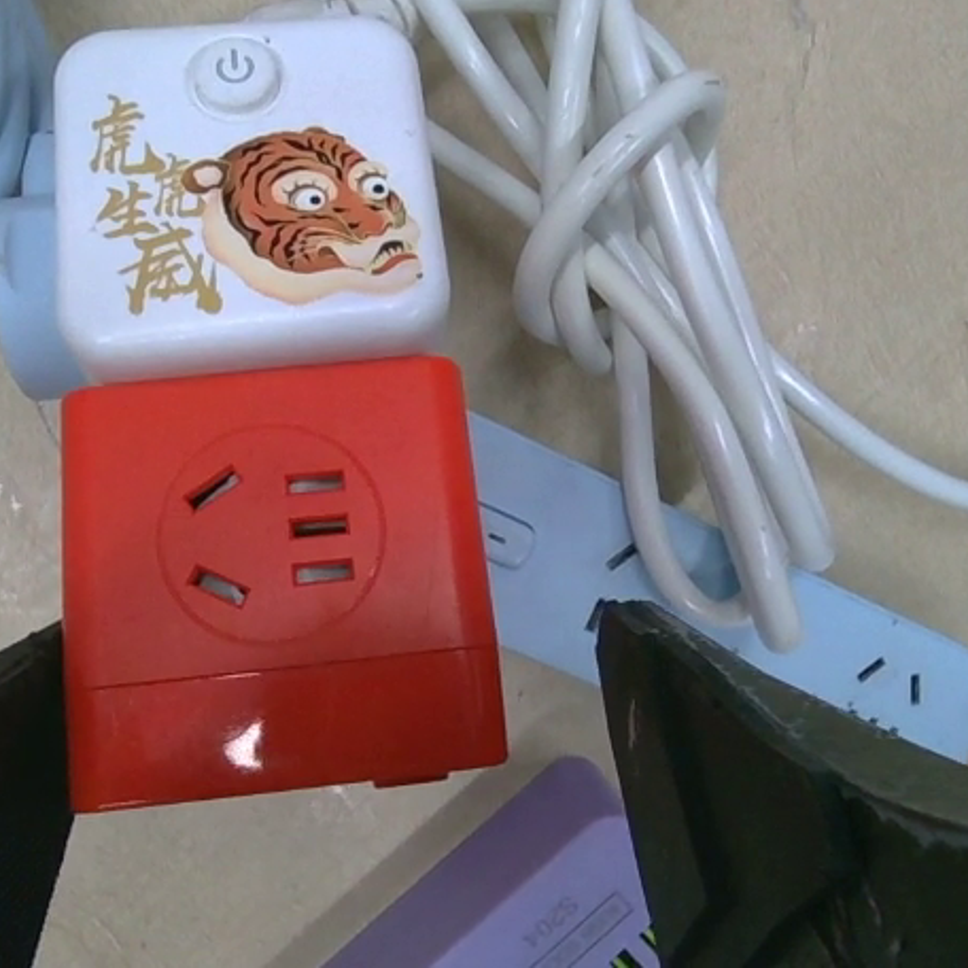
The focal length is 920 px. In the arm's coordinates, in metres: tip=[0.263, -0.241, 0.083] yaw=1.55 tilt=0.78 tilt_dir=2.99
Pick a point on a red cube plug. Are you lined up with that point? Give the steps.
Red cube plug: at (285, 661)
Spot straight below the gripper: (366, 615)
Gap right in the image ≈ -0.013 m
Gap up in the image ≈ 0.001 m
Image right, in the arm's axes = (cos(yaw), sin(yaw)) = (cos(1.55), sin(1.55)) = (0.021, 1.000)
Image up, in the arm's axes = (-sin(yaw), cos(yaw)) = (-1.000, 0.021)
Move = gap right × image right + gap up × image up = -0.013 × (0.021, 1.000) + 0.001 × (-1.000, 0.021) = (-0.001, -0.013) m
Goal = tip + move = (0.263, -0.241) + (-0.001, -0.013) = (0.262, -0.254) m
Distance to move = √((-0.001)² + (-0.013)²) = 0.013 m
Lined up (within 0.02 m)? 0.013 < 0.02, so yes
